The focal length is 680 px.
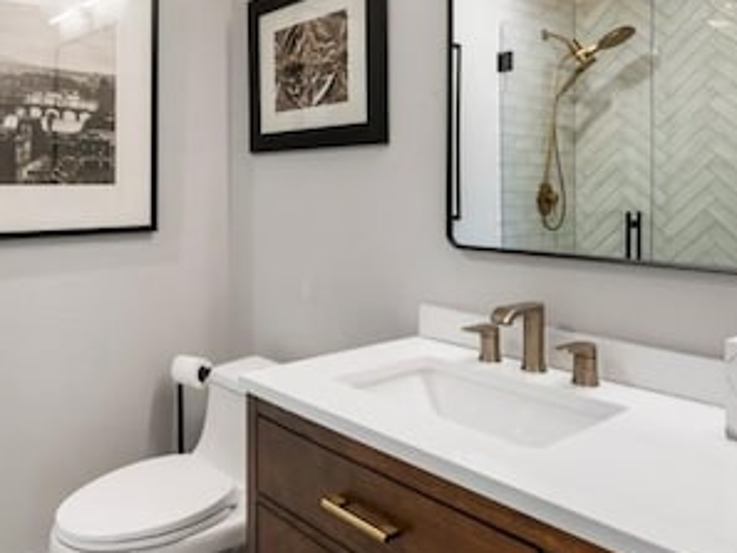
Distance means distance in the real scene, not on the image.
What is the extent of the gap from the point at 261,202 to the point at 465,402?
0.98 metres

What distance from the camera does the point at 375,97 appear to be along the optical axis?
1736 millimetres

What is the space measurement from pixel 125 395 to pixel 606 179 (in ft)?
4.93

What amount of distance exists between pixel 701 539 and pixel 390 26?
131 centimetres

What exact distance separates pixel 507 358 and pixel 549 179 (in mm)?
387

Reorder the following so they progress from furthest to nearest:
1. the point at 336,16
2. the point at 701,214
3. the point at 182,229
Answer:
the point at 182,229 → the point at 336,16 → the point at 701,214

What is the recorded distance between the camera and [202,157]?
7.13ft

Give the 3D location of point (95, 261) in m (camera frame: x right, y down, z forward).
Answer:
(-0.83, -0.04, 1.96)

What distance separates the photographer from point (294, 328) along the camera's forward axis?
2.07 metres

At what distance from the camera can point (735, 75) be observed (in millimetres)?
1197

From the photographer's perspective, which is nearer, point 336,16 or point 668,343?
point 668,343

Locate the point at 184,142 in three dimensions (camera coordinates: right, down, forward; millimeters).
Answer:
(-610, -441, 2126)

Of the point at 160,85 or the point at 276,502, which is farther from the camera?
the point at 160,85

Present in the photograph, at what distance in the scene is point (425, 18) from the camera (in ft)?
5.32

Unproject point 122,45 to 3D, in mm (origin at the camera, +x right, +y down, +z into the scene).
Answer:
(-752, -702, 1905)

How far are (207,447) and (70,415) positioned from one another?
1.42 ft

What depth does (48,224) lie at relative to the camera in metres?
1.82

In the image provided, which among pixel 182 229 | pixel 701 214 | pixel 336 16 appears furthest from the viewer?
pixel 182 229

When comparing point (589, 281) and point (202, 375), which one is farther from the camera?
point (202, 375)

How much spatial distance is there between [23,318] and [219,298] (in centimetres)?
66

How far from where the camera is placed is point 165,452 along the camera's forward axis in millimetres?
2222

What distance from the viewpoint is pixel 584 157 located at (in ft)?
4.66

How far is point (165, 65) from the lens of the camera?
6.69 feet
